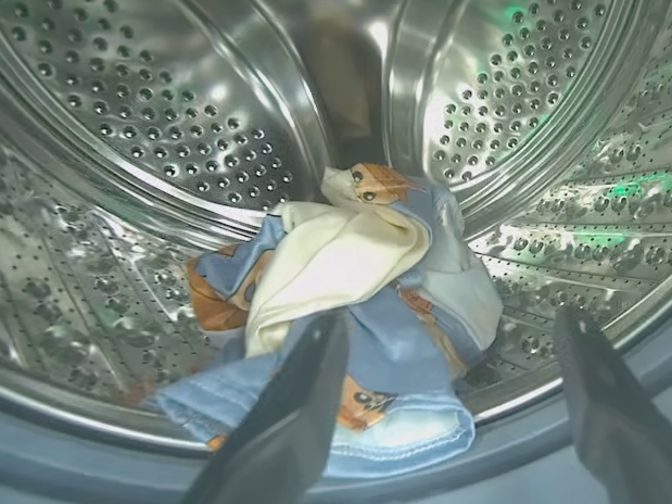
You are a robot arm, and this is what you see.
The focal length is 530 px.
What distance separates pixel column 239, row 46 from the camera? (Unit: centimeters)
Answer: 37.7 centimetres, roughly.
Quick one: depth of pixel column 322, row 115? (Unit: centimeters)
Answer: The depth is 39.8 centimetres.
Along the viewing direction, how far away is pixel column 401, row 465? (Unit: centimeters)
Answer: Roughly 20.8 centimetres.
For the log: distance between pixel column 555, row 463 and pixel column 312, row 15? (Unit: centimeters)
Answer: Looks like 31.3 centimetres.
From pixel column 401, row 465, how far is pixel column 322, row 115? (Unit: centimeters)
Answer: Somewhere around 26.5 centimetres.
